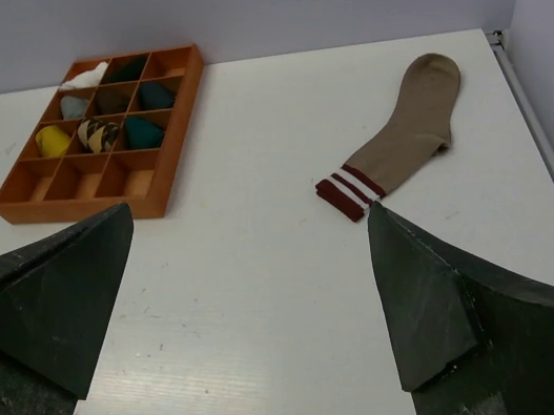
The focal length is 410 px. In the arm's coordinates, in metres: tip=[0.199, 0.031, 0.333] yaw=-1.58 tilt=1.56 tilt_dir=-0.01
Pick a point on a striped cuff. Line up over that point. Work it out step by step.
Striped cuff: at (349, 189)
Going straight down, the gripper lands at: (337, 393)
Error right in the image ≈ 0.042 m
Error up in the image ≈ 0.235 m
Image right, in the arm's axes = (cos(yaw), sin(yaw)) = (cos(-1.58), sin(-1.58)) = (-0.009, -1.000)
Image up, in the arm's axes = (-sin(yaw), cos(yaw)) = (1.000, -0.009)
Move = error right * image right + error up * image up = 0.042 * (-0.009, -1.000) + 0.235 * (1.000, -0.009) = (0.235, -0.044) m
New position = tip + move = (0.199, 0.031) + (0.235, -0.044) = (0.434, -0.013) m
Length of the move = sqrt(0.235^2 + (-0.044)^2) = 0.239 m
Lined up before moving (within 0.02 m)? 0.239 >= 0.02, so no
